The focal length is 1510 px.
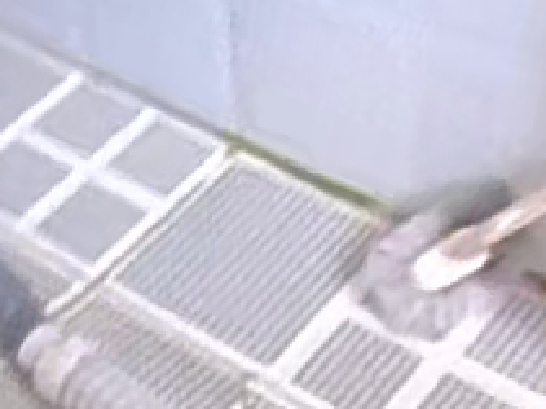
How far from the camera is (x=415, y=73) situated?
944 millimetres

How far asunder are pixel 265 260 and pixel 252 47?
0.470 ft

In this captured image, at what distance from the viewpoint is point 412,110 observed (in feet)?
3.165

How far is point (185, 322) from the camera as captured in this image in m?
0.958

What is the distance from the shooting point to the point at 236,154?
104.9 centimetres

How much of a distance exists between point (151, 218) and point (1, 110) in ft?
0.552

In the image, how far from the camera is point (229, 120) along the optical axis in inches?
41.39

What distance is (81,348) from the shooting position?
906 mm

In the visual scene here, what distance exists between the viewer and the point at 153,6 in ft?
3.466

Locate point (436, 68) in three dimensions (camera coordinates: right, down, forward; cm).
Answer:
(10.0, -8.4, 93.1)

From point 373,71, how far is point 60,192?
0.779 ft

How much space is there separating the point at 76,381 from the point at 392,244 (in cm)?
21.1

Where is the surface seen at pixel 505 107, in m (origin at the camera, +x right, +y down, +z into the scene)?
(0.138, -0.058, 0.906)

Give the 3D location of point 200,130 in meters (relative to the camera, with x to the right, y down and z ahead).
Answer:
(-0.052, -0.053, 1.082)

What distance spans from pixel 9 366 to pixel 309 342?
0.606ft

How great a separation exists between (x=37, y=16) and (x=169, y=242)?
26.7cm

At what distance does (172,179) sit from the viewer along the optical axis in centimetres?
105.4

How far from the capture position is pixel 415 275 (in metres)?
0.922
